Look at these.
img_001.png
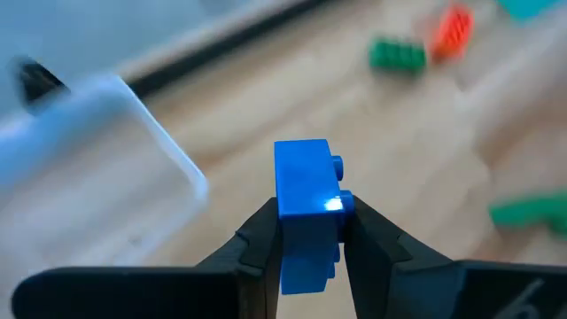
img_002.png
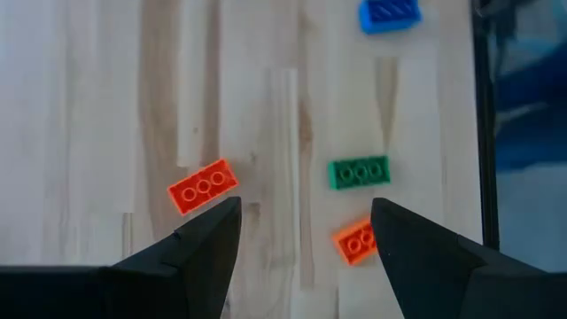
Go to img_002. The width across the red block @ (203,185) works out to 33 mm.
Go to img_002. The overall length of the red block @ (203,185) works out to 67 mm.
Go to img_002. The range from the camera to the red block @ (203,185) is 296 mm.
